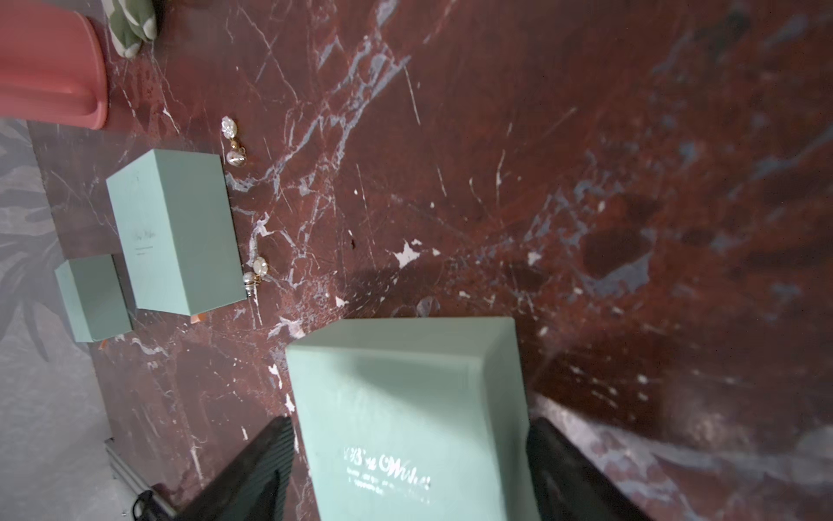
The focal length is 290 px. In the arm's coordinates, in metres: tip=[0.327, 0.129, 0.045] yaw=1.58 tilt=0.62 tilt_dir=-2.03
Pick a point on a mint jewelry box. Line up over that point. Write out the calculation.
Mint jewelry box: at (405, 384)
Going straight down, the gripper lands at: (409, 428)
Offset right in the image ≈ 0.000 m
Offset up in the image ≈ 0.016 m
Image right, in the arm's axes = (cos(yaw), sin(yaw)) = (cos(1.58), sin(1.58)) = (-0.009, 1.000)
Image up, in the arm's axes = (-sin(yaw), cos(yaw)) = (-1.000, -0.009)
Move = offset right · image right + offset up · image up = 0.000 · (-0.009, 1.000) + 0.016 · (-1.000, -0.009) = (-0.016, 0.000) m
Goal = tip + move = (0.327, 0.129) + (-0.016, 0.000) = (0.311, 0.129) m
Length of the move = √((-0.016)² + 0.000²) = 0.016 m
Lined up already (within 0.02 m)? 0.016 < 0.02, so yes
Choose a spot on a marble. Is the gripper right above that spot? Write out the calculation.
Marble: at (586, 136)
Going straight down, the gripper lands at: (409, 428)
Offset right in the image ≈ 0.039 m
Offset up in the image ≈ 0.086 m
Image right, in the arm's axes = (cos(yaw), sin(yaw)) = (cos(1.58), sin(1.58)) = (-0.009, 1.000)
Image up, in the arm's axes = (-sin(yaw), cos(yaw)) = (-1.000, -0.009)
Move = offset right · image right + offset up · image up = 0.039 · (-0.009, 1.000) + 0.086 · (-1.000, -0.009) = (-0.086, 0.038) m
Goal = tip + move = (0.327, 0.129) + (-0.086, 0.038) = (0.241, 0.167) m
Length of the move = √((-0.086)² + 0.038²) = 0.094 m
Lined up (within 0.02 m)? 0.094 ≥ 0.02, so no
